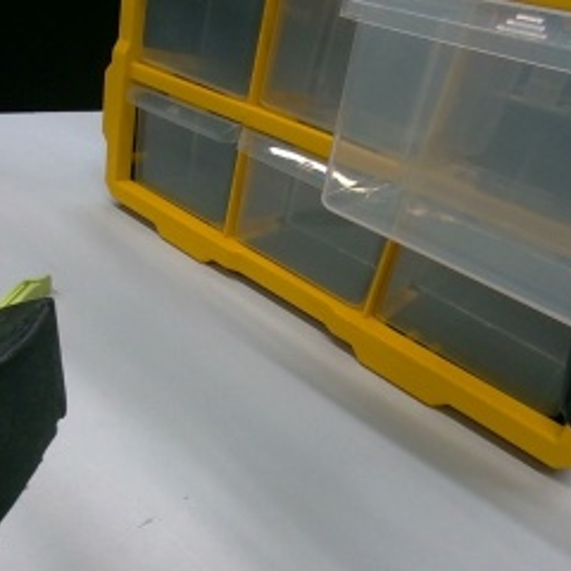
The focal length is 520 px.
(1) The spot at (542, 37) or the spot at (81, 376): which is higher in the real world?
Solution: It's the spot at (542, 37).
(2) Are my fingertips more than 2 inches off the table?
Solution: Yes
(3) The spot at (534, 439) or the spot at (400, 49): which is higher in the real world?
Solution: It's the spot at (400, 49).
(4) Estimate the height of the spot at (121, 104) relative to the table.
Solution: Its height is 3.5 inches.
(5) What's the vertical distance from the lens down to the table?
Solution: It's 7.3 inches up.
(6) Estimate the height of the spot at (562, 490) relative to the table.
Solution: It's 0.0 inches up.
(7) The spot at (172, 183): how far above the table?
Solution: Its height is 1.7 inches.
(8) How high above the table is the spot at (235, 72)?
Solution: Its height is 5.4 inches.
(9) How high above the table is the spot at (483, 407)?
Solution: Its height is 0.8 inches.
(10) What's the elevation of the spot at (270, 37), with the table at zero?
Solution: It's 6.4 inches up.
